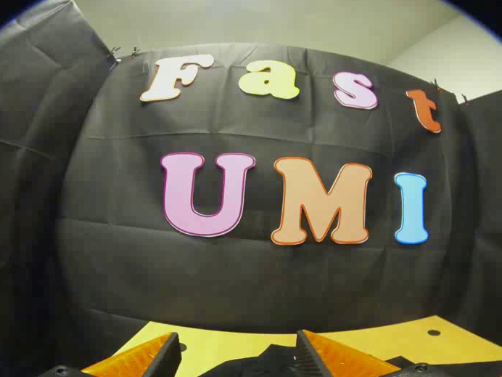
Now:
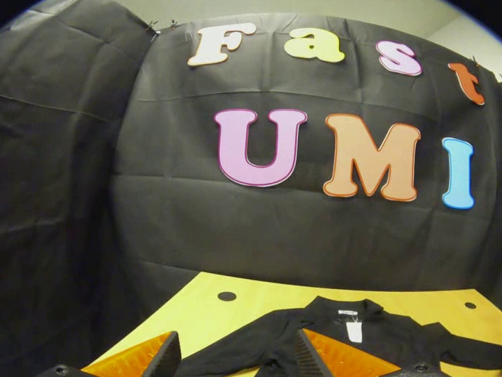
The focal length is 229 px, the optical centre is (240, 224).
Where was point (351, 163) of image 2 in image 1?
[300, 209]
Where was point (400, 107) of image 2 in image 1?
[352, 145]
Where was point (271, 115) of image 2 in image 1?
[219, 160]
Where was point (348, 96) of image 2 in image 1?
[299, 137]
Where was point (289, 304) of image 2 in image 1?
[243, 354]
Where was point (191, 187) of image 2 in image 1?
[135, 234]
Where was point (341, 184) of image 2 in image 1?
[289, 231]
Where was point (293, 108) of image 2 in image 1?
[241, 152]
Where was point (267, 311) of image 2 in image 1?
[220, 361]
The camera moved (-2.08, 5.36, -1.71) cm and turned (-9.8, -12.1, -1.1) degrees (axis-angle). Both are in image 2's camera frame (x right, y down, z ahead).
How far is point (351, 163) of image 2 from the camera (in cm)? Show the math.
Same point in image 1: (300, 209)
Lens distortion: too large to triangulate
Depth by eye ≈ 62.2 cm
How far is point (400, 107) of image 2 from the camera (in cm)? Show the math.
Same point in image 1: (352, 145)
Lens distortion: too large to triangulate
Depth by eye ≈ 54.6 cm
